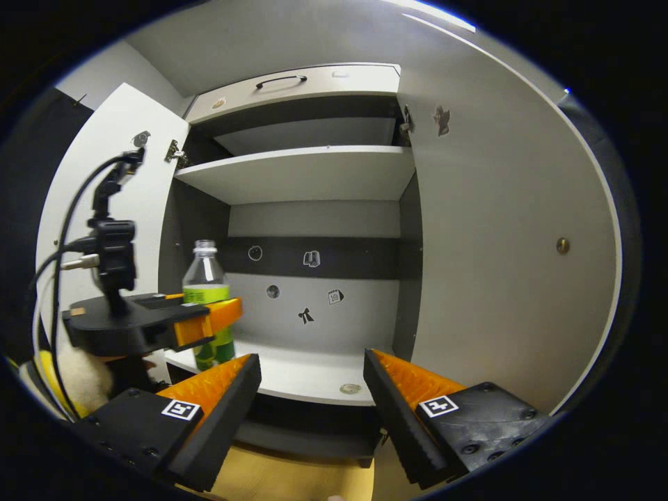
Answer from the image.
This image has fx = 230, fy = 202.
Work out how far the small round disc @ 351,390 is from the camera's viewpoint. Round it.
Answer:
The small round disc @ 351,390 sits about 0.31 m away.
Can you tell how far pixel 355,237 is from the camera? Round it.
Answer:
0.54 m.
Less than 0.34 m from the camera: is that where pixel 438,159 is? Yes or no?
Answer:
Yes
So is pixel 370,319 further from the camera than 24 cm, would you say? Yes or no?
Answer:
Yes
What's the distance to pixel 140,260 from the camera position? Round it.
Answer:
0.29 m.
